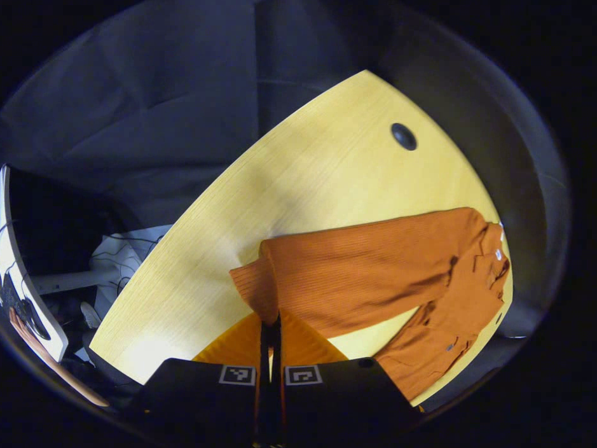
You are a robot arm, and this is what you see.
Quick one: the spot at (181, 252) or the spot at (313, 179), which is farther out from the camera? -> the spot at (313, 179)
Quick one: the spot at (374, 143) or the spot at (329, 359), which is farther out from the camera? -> the spot at (374, 143)
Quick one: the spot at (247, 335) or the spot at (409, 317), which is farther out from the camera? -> the spot at (409, 317)
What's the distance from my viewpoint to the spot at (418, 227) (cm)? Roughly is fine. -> 24 cm
